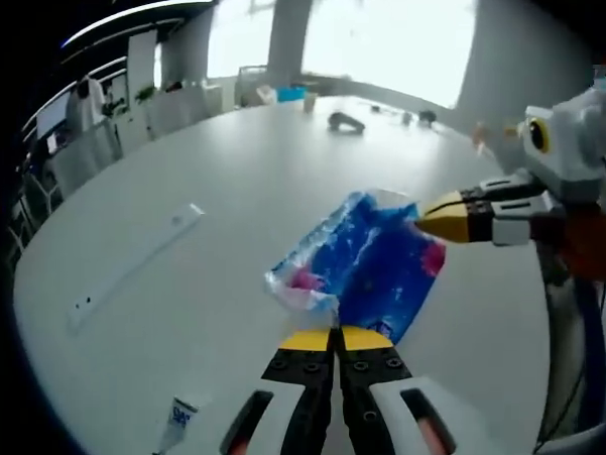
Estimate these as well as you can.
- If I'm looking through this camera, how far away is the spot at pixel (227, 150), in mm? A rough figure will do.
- Approximately 488 millimeters.
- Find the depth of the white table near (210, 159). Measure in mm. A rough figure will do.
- Around 451 millimeters.
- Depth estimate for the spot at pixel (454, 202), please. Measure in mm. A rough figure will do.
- 146 millimeters, roughly.
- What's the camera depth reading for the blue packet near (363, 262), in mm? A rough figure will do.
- About 142 millimeters.
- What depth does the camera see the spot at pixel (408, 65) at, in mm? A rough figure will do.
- The spot at pixel (408, 65) sits about 1404 millimeters away.
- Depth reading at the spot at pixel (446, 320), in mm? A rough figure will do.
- Roughly 184 millimeters from the viewpoint.
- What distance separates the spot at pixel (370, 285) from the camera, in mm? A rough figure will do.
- Depth: 138 millimeters.
